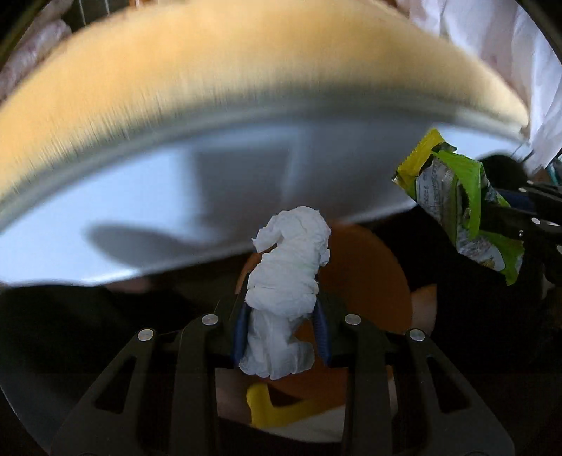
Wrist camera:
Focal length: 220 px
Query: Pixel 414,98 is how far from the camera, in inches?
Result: Around 5.2 inches.
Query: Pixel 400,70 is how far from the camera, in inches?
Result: Around 4.0 inches.
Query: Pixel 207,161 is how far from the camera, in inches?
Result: Around 7.2 inches.
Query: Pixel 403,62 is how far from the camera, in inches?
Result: Around 3.7 inches.
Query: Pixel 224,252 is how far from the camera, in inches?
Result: Around 16.5 inches.
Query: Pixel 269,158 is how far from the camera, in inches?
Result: Around 8.2 inches.
